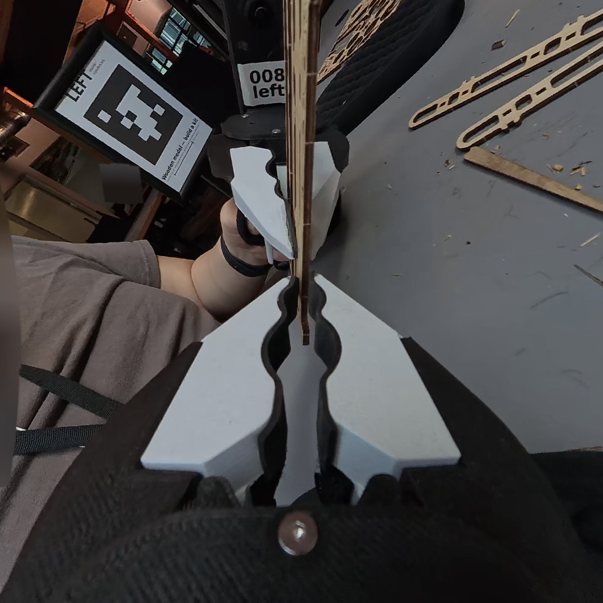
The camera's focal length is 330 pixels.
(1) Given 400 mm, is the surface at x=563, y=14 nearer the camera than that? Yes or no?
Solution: Yes.
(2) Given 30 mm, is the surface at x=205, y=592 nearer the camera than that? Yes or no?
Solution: No.
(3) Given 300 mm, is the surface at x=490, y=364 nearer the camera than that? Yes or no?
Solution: Yes.
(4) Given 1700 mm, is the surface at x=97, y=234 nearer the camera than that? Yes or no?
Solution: No.
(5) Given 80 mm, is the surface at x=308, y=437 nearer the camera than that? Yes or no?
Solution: No.
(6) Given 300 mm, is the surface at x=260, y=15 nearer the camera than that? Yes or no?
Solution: Yes.
